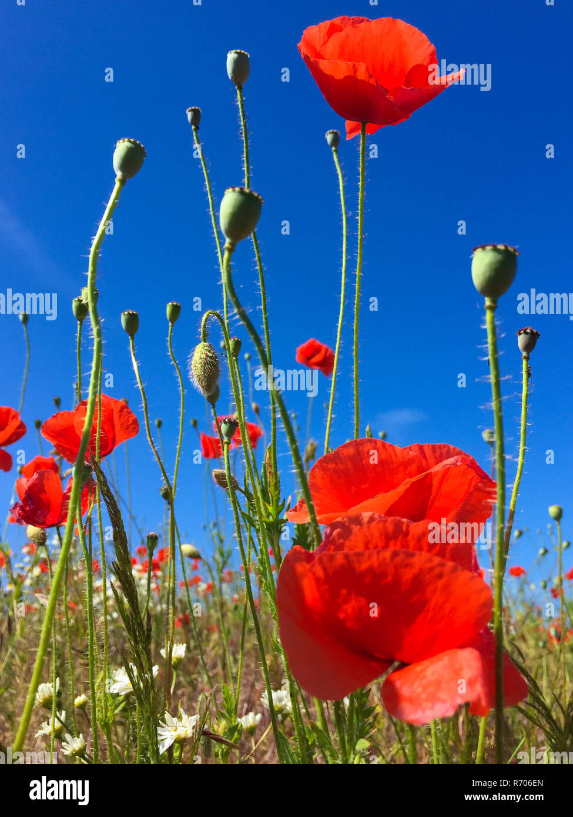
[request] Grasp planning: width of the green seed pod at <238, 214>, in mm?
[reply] 10 millimetres
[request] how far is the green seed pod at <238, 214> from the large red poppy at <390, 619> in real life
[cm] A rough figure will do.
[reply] 11 centimetres
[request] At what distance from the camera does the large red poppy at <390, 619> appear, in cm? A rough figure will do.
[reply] 20 centimetres
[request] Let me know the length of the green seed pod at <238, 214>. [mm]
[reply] 16 millimetres
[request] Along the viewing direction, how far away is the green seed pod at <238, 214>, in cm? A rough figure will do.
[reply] 20 centimetres
